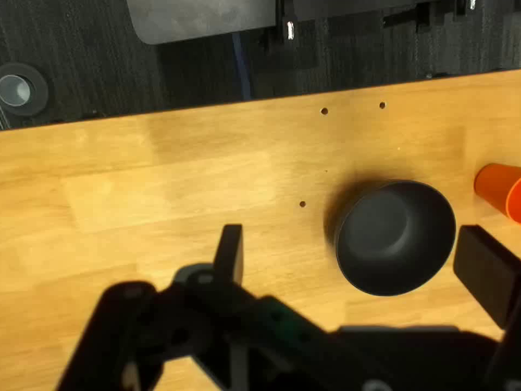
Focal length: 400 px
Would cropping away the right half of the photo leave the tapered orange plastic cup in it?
No.
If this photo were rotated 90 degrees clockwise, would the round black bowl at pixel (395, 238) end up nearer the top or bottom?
Bottom.
